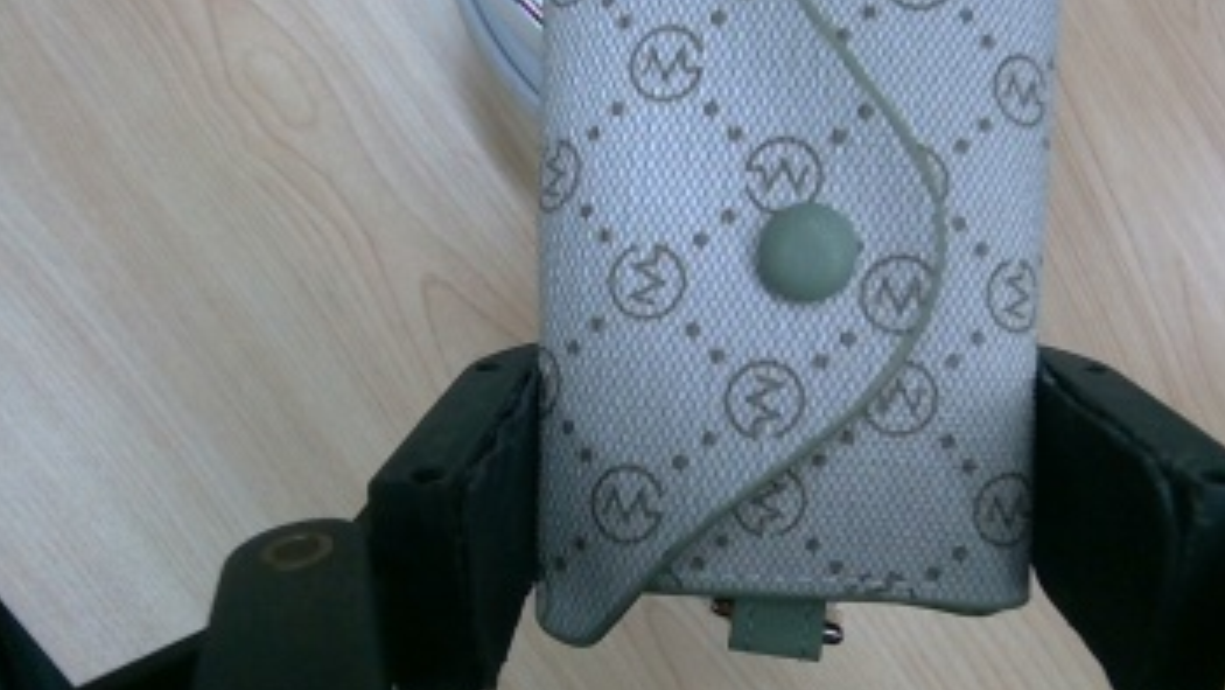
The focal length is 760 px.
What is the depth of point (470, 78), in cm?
22.2
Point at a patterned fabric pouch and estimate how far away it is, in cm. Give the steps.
Location: (796, 278)
Endpoints: (542, 283), (1039, 287)
Apparent span = sqrt((1039 - 542)**2 + (287 - 283)**2) = 497 px
Real span ~ 5.5 cm
Distance from the camera = focal length * real span / apparent span = 760 * 5.5 / 497 = 8.4 cm
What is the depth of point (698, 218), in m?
0.081
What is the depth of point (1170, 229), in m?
0.278
